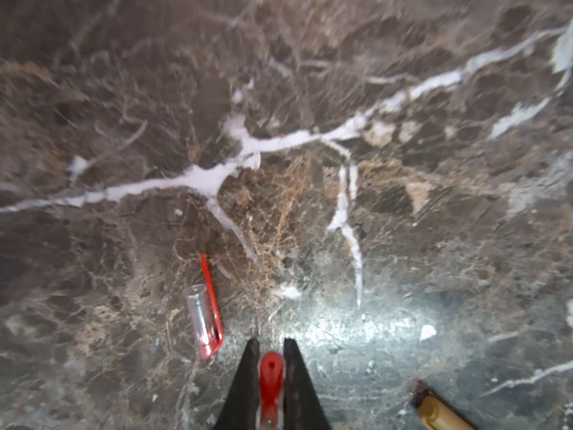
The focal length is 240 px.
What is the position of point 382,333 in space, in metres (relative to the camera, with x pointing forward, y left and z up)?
(0.138, -0.053, -0.061)

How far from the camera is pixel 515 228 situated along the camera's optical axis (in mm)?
133

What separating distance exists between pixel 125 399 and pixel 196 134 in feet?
0.465

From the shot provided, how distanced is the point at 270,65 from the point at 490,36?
0.098 metres

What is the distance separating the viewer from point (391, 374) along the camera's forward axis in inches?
5.66

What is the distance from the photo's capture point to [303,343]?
0.134 m

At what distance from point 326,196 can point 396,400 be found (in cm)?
12.5

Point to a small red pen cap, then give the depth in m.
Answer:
[271, 372], 0.083 m

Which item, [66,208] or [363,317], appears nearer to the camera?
[66,208]

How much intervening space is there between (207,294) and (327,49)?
0.390ft

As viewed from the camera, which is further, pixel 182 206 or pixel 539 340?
pixel 539 340

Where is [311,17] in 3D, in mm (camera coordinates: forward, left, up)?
(103, -10, 79)

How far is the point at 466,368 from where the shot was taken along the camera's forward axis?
148 mm

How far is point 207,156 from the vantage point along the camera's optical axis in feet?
0.358

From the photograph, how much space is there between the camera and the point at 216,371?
0.432ft

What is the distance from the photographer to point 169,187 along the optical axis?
0.110 metres

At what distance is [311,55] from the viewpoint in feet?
0.347

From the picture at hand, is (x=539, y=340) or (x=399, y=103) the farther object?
(x=539, y=340)
